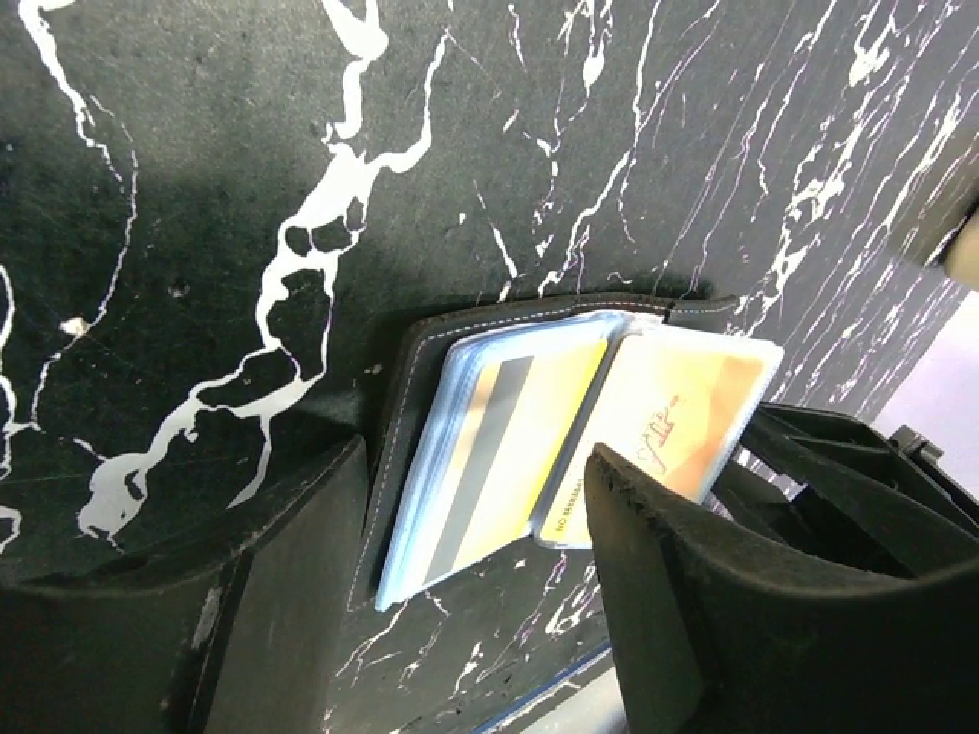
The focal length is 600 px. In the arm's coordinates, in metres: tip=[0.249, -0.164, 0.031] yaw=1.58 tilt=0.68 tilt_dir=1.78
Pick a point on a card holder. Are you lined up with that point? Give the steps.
Card holder: pixel (426, 343)
Spot straight below the gripper: (452, 428)
Error right in the picture ~ -0.003 m
Error up in the picture ~ 0.026 m
Picture right, in the arm's axes = (cos(yaw), sin(yaw)) = (cos(1.58), sin(1.58)) = (-0.009, 1.000)
Picture up, in the arm's axes = (-sin(yaw), cos(yaw)) = (-1.000, -0.009)
Move = error right * picture right + error up * picture up = -0.003 * (-0.009, 1.000) + 0.026 * (-1.000, -0.009) = (-0.026, -0.003) m
Goal = tip + move = (0.249, -0.164) + (-0.026, -0.003) = (0.223, -0.167) m
Distance to move = sqrt((-0.026)**2 + (-0.003)**2) = 0.026 m
Lined up (within 0.02 m)? 0.026 >= 0.02, so no
